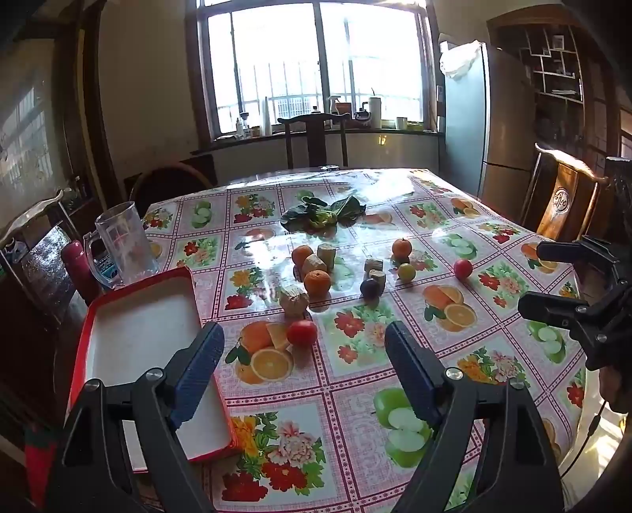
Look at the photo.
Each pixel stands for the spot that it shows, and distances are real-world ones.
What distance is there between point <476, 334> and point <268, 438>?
It comes to 27 centimeters.

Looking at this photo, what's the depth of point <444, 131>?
The camera is 150 centimeters from point <444, 131>.

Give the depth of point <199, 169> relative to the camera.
About 160 centimeters from the camera.

